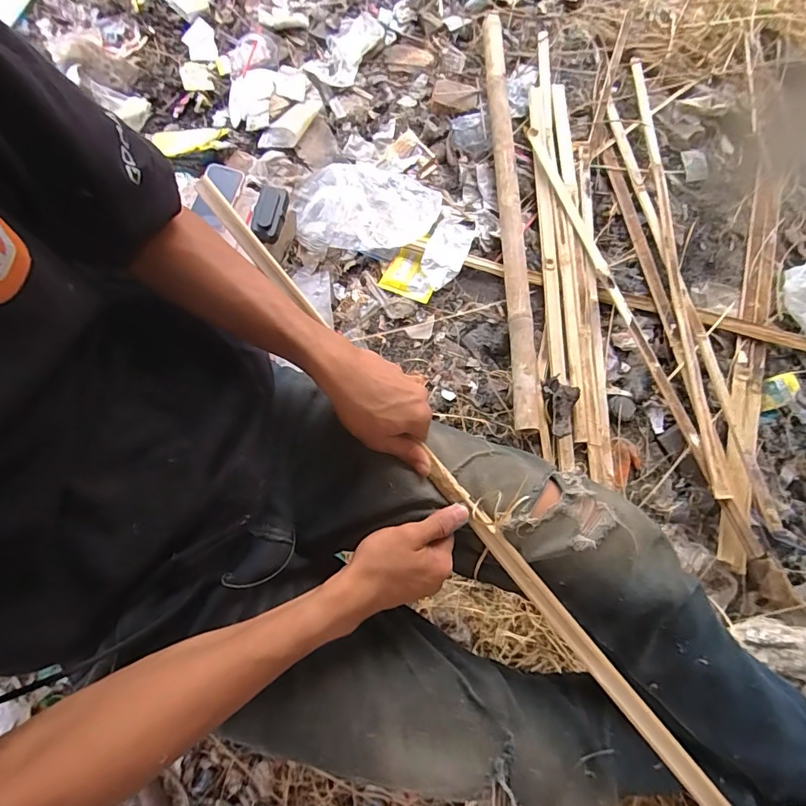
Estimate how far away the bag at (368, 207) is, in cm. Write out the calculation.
Endpoints: (293, 205), (442, 208)
Actual size ≈ 29.7 cm
Apparent size = √((442 - 293)² + (208 - 205)²) = 149 px
Focal length ≈ 450 px
Distance from the camera = focal length · actual size / apparent size = 450 · 29.7 / 149 = 89.7 cm
